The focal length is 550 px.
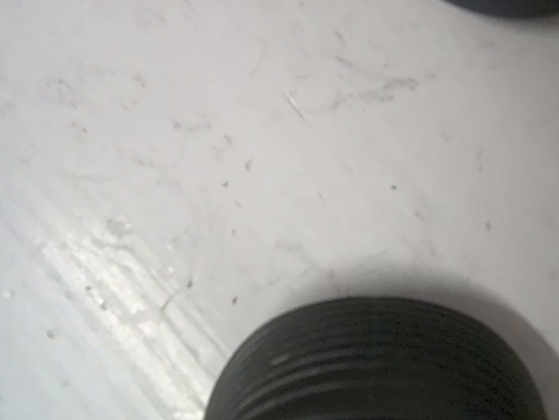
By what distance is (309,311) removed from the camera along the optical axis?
0.297 feet

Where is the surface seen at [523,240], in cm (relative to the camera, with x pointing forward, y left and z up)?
(9.5, -4.5, -0.5)

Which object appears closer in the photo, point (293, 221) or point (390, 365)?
point (390, 365)

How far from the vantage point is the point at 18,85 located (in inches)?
4.55

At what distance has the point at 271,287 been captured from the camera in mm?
104

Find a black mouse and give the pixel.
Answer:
(363,415)

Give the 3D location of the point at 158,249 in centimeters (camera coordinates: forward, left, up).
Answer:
(10.8, 2.1, -0.7)

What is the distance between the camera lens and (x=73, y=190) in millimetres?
112

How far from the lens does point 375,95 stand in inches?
4.00

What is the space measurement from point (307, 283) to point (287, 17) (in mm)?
47

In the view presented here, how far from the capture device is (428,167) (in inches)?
3.90

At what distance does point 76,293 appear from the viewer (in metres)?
0.111

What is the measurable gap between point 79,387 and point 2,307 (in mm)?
20

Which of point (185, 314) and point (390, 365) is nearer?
point (390, 365)

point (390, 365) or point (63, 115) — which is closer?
point (390, 365)

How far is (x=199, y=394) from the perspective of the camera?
0.346ft

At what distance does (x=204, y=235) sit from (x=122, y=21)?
4.2 centimetres

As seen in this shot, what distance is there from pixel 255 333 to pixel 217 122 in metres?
0.038
